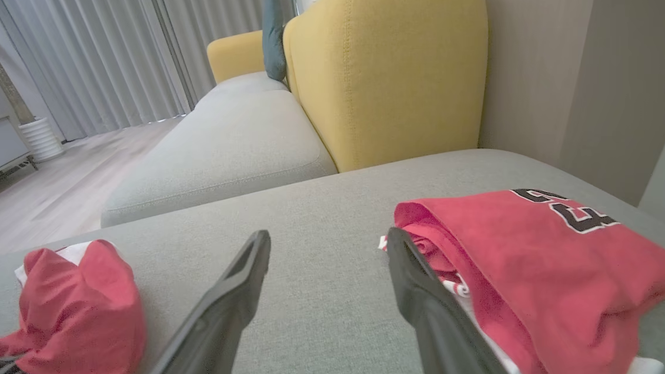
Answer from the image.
- closer to camera (the spot at (608, 156) vs the spot at (116, 56)): The spot at (608, 156)
- depth to the spot at (72, 340): 0.17 metres
- est. distance the spot at (59, 59) to the spot at (153, 76): 0.98 metres
- farther target (the spot at (624, 216), the spot at (153, 76)): The spot at (153, 76)
- Euclidean distance the spot at (108, 56) to the spot at (72, 340): 4.09 metres
- Euclidean distance the spot at (608, 156) to the spot at (116, 56): 4.16 metres
